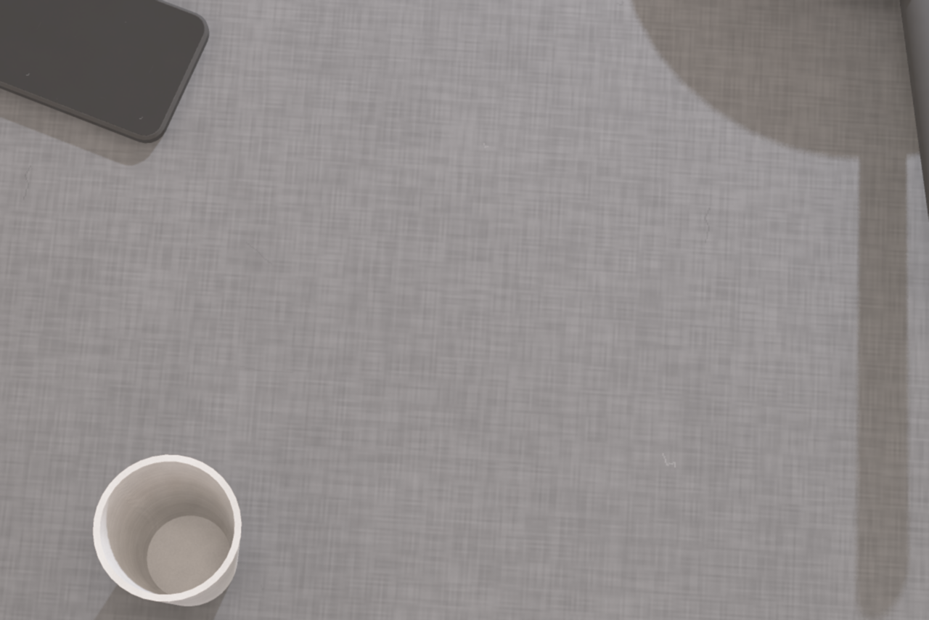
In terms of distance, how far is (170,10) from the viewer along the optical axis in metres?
1.181

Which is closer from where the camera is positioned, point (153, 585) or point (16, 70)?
point (153, 585)

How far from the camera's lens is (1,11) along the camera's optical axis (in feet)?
3.873

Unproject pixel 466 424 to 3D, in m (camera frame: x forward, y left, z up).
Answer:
(1.129, -0.001, -0.058)

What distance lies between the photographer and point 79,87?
1.169 m

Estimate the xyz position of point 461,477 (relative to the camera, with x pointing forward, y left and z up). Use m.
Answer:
(1.122, 0.001, -0.084)

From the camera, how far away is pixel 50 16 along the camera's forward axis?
3.871ft

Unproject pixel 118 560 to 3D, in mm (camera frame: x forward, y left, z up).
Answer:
(1047, 163, -118)

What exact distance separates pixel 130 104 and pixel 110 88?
14 mm

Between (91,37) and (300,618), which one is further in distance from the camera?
(91,37)

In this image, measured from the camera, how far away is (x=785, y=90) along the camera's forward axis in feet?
3.865

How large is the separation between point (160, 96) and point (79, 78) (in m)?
0.044

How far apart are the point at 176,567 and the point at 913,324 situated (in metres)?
0.394

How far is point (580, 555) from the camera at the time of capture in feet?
3.646

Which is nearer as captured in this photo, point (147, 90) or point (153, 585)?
point (153, 585)

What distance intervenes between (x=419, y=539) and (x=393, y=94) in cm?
23.7

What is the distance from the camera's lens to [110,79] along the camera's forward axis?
1.170 metres

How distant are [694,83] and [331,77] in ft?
0.632

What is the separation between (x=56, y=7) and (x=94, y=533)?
0.310 metres

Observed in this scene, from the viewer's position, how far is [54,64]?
1172 mm

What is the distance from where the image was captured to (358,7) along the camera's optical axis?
1.190m
